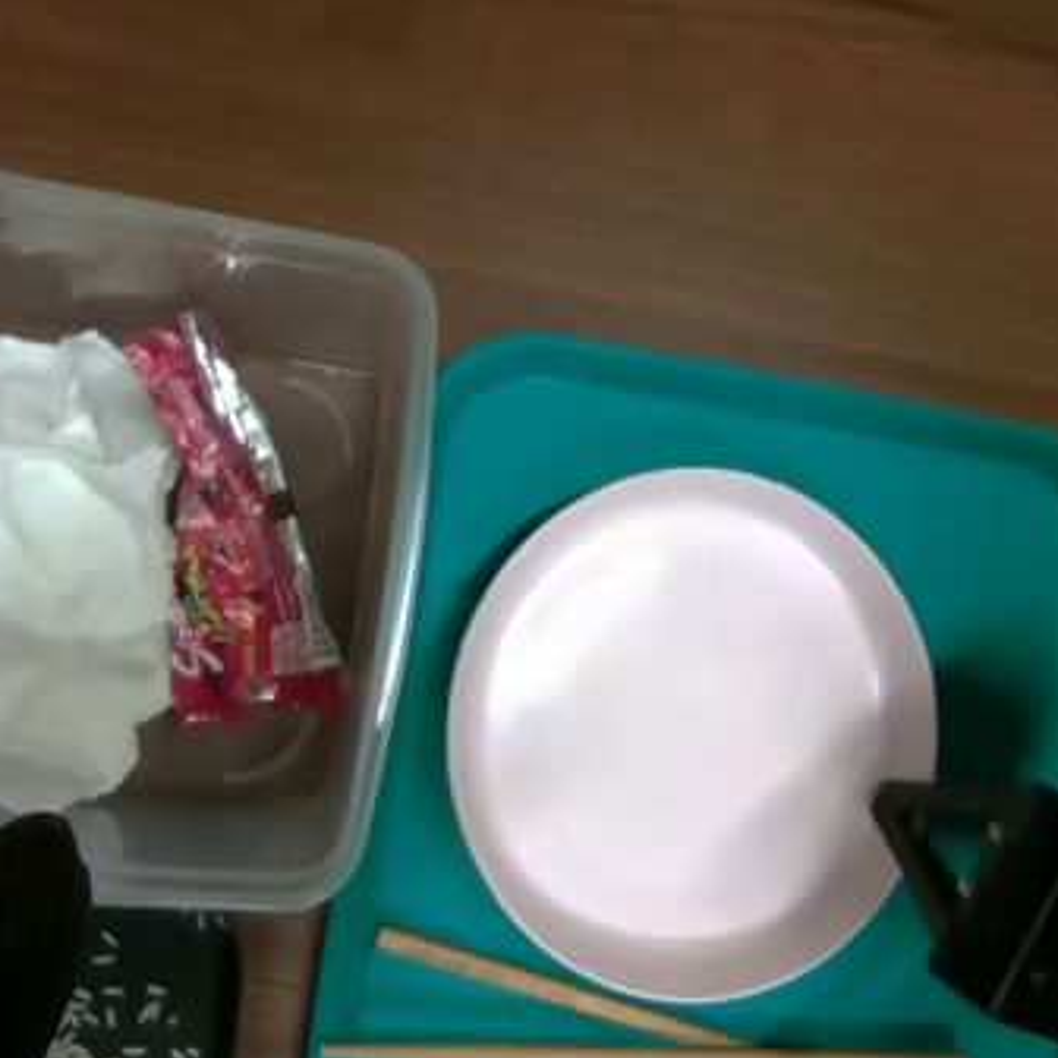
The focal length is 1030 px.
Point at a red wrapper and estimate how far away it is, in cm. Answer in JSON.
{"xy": [250, 637], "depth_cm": 35.0}
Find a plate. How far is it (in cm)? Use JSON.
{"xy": [691, 681], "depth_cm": 39.2}
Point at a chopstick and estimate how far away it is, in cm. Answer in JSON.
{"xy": [420, 949], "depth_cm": 35.9}
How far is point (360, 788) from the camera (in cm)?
27.8
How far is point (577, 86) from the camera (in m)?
0.424
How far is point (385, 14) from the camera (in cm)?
41.1
